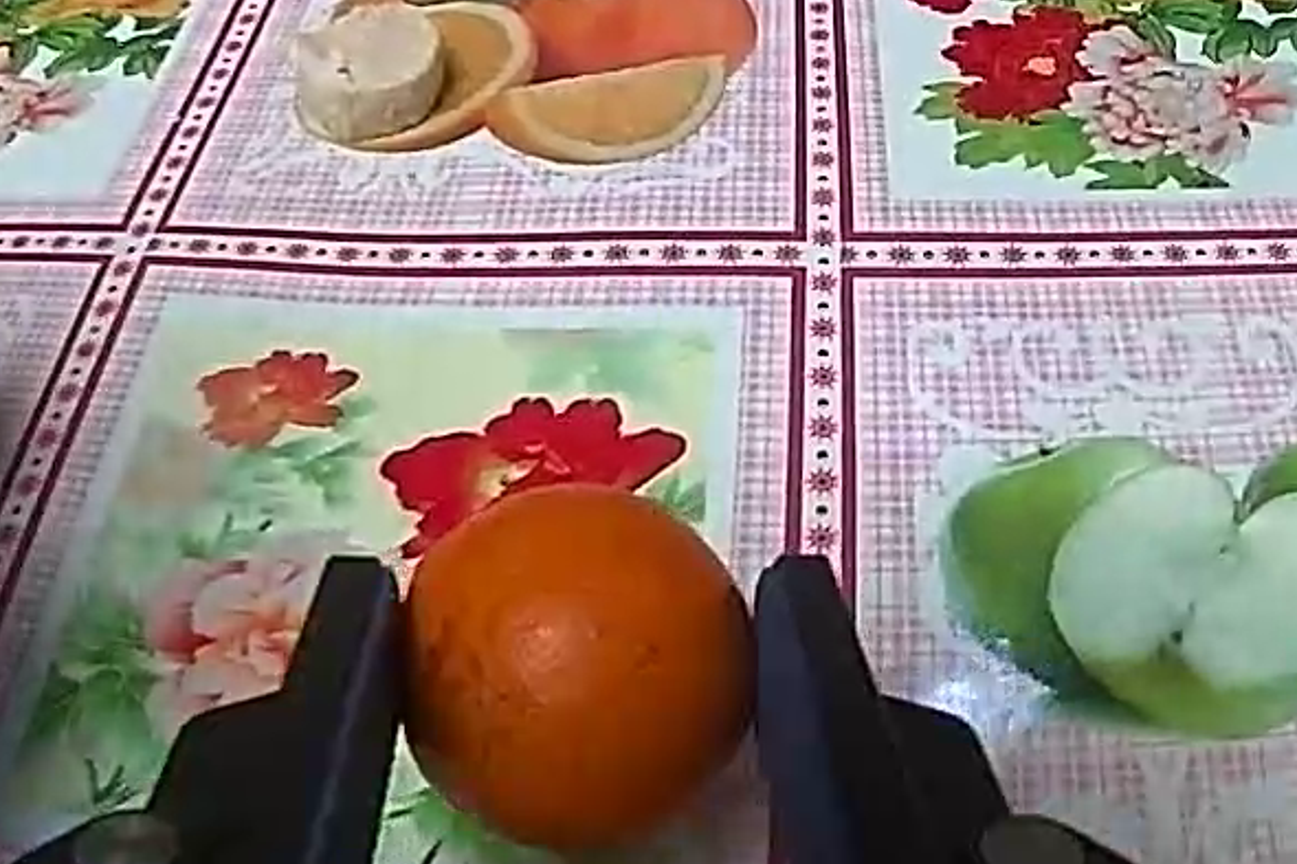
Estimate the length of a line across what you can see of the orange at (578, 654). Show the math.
True span ≈ 3.2 cm
Edges: (578, 486), (578, 847)
Span in pixels = 847 - 486 = 361 px
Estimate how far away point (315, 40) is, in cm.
25.2
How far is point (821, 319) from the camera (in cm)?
20.8
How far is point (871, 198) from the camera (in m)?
0.224
